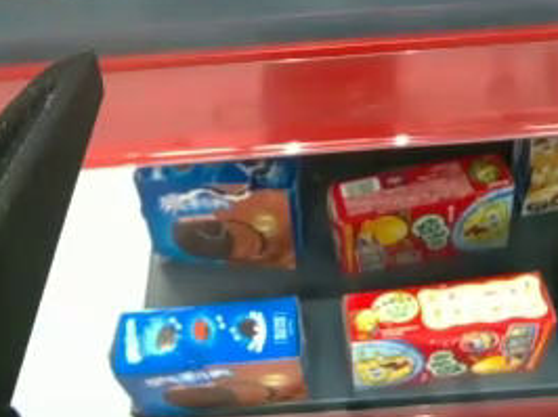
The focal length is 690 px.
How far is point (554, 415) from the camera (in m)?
0.557
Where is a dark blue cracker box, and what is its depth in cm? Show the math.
Location: (208, 357)
Edges: (112, 368), (300, 351)
Apparent size = √((300 - 112)² + (368 - 351)²) = 189 px
Actual size ≈ 13.6 cm
Distance = focal length × actual size / apparent size = 690 × 13.6 / 189 = 49.7 cm
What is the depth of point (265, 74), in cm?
23.5
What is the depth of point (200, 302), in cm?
62.3
